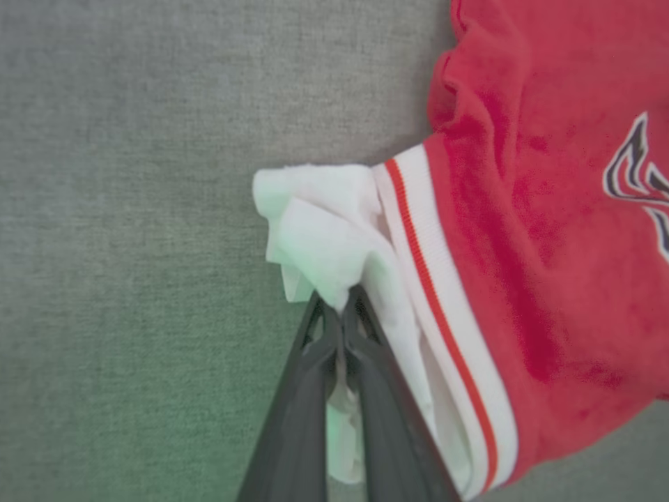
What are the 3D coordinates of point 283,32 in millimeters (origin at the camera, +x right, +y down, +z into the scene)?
(-17, -75, 114)

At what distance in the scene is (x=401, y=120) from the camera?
12.4 centimetres

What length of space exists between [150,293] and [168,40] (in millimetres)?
79

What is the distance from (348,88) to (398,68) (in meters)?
0.02

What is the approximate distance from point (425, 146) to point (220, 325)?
9.1 centimetres

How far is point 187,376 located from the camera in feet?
0.37

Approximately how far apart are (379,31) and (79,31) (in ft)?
0.32

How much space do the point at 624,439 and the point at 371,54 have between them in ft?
0.64

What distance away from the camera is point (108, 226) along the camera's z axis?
0.10 meters

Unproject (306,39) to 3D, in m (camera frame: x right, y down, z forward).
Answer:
(-0.010, -0.074, 0.117)

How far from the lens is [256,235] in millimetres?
115

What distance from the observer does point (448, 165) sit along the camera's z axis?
0.361 ft

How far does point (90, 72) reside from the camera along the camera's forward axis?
99 mm

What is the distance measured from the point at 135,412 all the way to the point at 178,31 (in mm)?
121

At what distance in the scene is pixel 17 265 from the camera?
0.319 ft

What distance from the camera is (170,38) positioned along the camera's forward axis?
104 mm

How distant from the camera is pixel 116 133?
4.01 inches

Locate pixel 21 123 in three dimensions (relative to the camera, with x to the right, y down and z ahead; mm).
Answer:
(-91, -37, 96)
